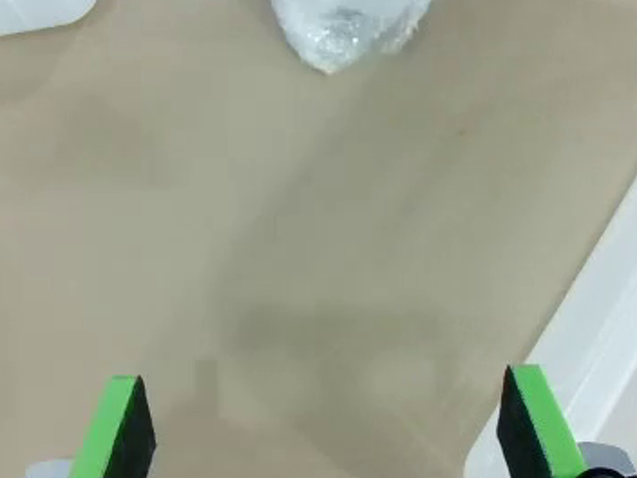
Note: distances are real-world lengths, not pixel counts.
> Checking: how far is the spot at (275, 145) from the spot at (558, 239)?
Around 0.133 m, point to point.
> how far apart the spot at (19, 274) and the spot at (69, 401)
Straight line: 0.055 m.
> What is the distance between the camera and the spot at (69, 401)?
About 0.247 m.
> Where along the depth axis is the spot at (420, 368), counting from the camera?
The spot at (420, 368) sits about 0.271 m away.
